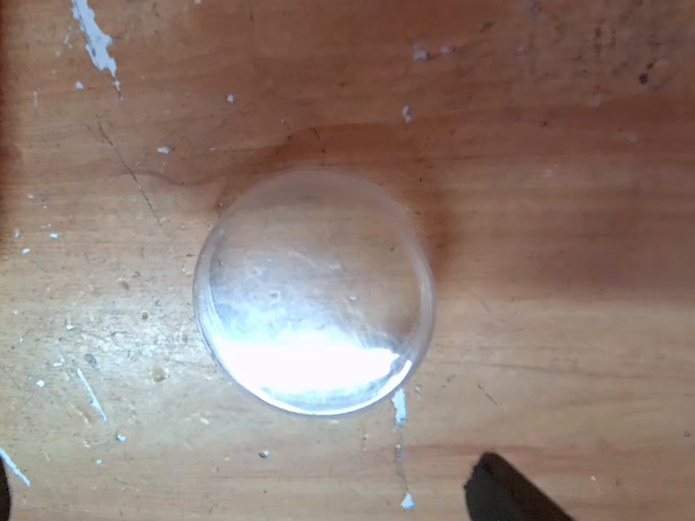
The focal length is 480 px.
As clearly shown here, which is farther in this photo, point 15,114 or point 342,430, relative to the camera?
point 342,430

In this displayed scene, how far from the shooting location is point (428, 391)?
15.6cm

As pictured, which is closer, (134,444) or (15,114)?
(15,114)

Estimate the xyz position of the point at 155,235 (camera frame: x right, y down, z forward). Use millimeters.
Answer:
(-60, -7, 139)

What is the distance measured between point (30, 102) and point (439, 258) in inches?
5.09

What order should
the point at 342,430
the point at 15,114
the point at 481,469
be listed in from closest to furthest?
the point at 481,469 < the point at 15,114 < the point at 342,430

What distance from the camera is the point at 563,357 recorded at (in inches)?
5.99

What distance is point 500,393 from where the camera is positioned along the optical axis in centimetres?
15.6

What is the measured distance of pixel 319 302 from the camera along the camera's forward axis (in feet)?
0.467

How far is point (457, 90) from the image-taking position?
0.128 m

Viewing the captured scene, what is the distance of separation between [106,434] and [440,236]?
13.2 cm

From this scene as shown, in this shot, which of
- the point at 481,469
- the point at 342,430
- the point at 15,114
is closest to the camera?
the point at 481,469

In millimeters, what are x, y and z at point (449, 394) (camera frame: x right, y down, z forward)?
(28, 36, 156)

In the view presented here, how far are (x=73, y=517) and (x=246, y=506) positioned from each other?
7.2cm

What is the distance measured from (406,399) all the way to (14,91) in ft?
0.493

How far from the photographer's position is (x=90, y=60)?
12.2 centimetres

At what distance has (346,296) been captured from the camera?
0.470 ft

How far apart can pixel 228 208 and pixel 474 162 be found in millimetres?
68

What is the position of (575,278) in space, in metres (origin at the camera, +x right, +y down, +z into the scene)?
(0.058, 0.003, 0.144)

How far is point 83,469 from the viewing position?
0.554 feet

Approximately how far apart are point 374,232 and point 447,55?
0.154 feet

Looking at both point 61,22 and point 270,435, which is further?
point 270,435

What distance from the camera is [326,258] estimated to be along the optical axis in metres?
0.141
